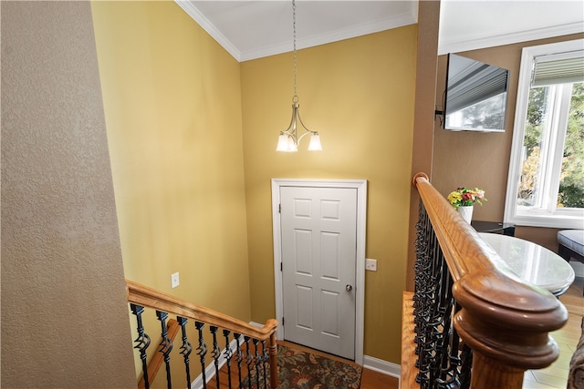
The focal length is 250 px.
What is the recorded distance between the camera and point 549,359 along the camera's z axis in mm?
310

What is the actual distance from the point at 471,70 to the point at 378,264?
1968 mm

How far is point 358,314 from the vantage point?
2.72 meters

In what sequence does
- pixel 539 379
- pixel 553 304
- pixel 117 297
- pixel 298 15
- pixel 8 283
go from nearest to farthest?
pixel 553 304, pixel 8 283, pixel 117 297, pixel 539 379, pixel 298 15

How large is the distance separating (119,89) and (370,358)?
342 cm

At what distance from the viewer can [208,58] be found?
2463 millimetres

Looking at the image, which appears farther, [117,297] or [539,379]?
[539,379]

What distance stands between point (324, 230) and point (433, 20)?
6.76 ft

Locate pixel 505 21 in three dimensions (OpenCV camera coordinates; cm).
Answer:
(213, -173, 245)

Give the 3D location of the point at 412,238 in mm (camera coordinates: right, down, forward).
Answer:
(975, 353, 1978)

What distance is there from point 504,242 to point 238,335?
77.9 inches

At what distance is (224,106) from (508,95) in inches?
126

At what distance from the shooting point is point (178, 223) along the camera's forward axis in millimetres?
2209

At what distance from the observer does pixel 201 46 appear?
7.76 feet

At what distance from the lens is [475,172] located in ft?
9.55

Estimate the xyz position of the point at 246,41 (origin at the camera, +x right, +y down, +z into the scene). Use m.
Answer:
(-0.49, -1.67, 2.68)

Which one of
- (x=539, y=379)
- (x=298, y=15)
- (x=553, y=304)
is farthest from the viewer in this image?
(x=298, y=15)

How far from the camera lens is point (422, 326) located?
1080mm

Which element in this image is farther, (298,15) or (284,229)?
(284,229)

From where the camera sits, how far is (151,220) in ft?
6.42

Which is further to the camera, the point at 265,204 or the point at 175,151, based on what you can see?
the point at 265,204

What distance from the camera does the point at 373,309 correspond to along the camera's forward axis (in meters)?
2.66

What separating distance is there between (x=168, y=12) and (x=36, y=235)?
7.21ft
